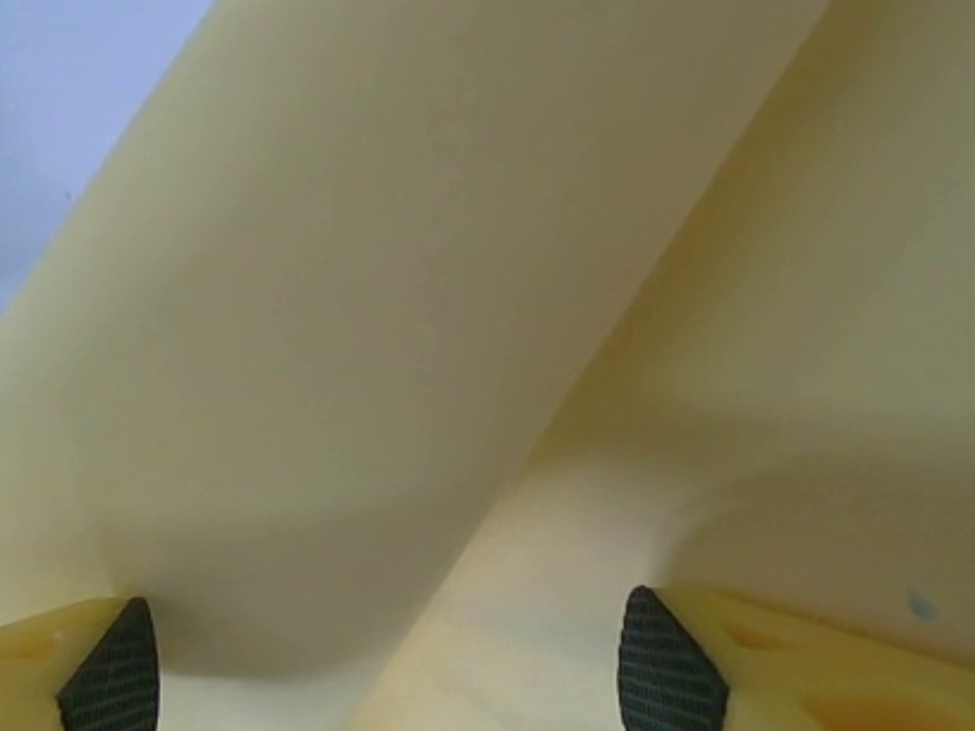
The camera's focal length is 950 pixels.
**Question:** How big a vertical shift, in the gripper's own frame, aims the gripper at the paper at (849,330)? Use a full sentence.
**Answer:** For the arm to point straight at the paper at (849,330), its up/down shift in the gripper's own frame is 3.5 centimetres up.

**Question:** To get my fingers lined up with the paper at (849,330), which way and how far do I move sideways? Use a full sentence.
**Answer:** The lateral offset of the paper at (849,330) from the gripper fingertips is 3.8 centimetres right.

